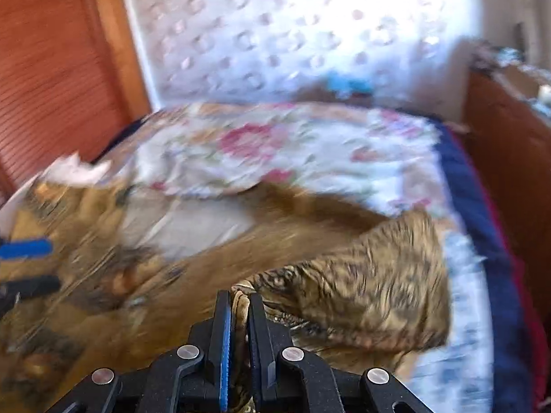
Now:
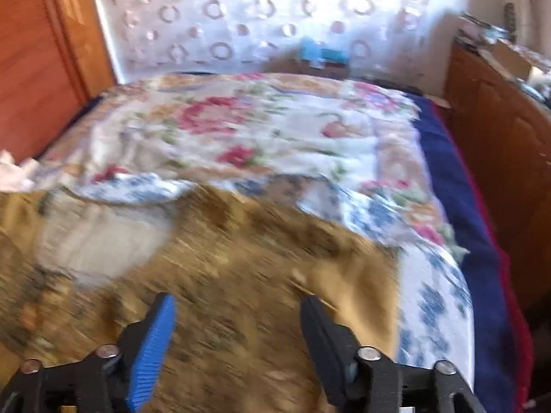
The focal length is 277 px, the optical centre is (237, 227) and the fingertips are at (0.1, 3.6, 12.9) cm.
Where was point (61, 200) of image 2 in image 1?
[136, 194]
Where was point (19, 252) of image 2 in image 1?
[98, 234]
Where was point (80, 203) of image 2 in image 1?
[156, 197]
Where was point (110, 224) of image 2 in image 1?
[190, 211]
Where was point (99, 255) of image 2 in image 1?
[184, 235]
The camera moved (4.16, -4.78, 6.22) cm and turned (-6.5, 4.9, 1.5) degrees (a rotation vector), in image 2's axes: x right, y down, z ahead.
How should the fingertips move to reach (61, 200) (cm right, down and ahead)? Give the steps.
Match in image 1: (136, 194)
Lens distortion: too large to triangulate
Estimated depth ≈ 26.8 cm
Right of the camera ≈ -20.1 cm
Down from the camera ≈ -3.1 cm
From the fingertips = (right, down, depth) - fingertips = (-20.1, -3.1, 26.8) - (0.1, 3.6, 12.9) = (-20.2, -6.7, 13.9) cm
Between the fingers? no
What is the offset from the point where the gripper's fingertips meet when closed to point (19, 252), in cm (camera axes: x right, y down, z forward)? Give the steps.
Match in image 1: (98, 234)
Lens distortion: too large to triangulate
Estimated depth ≈ 23.8 cm
Right of the camera ≈ -24.4 cm
Down from the camera ≈ 2.8 cm
From the fingertips = (right, down, depth) - fingertips = (-24.4, 2.8, 23.8) - (0.1, 3.6, 12.9) = (-24.5, -0.8, 10.9) cm
Between the fingers? no
